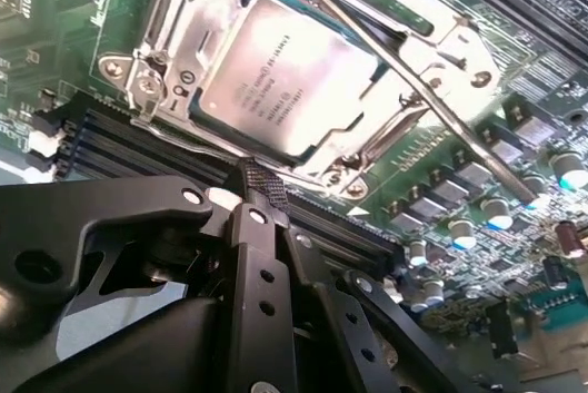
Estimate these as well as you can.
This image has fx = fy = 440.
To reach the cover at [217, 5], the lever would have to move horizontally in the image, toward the left.
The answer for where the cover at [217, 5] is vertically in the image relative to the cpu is up.
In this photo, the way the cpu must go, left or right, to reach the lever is right.
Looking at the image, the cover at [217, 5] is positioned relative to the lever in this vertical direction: up.
